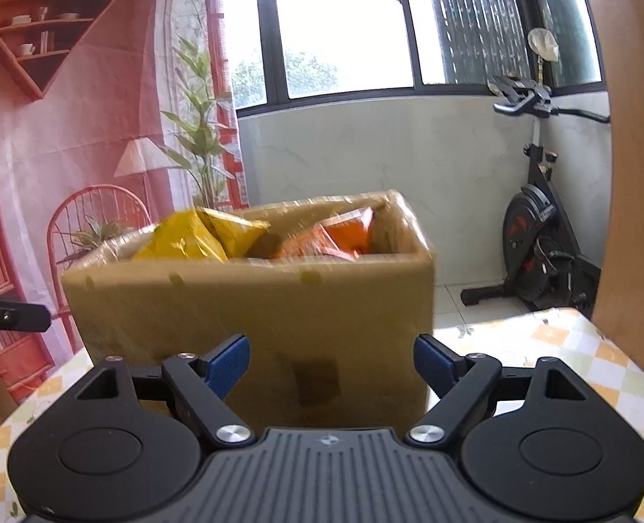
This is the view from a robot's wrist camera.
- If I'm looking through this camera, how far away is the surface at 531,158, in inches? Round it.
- 43 in
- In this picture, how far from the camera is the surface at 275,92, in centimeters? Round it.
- 159 cm
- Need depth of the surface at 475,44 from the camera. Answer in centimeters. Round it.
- 138 cm
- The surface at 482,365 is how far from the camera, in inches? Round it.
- 3 in
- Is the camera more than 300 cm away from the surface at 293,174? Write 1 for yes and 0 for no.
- 0
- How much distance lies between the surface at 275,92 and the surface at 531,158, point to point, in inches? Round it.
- 51 in
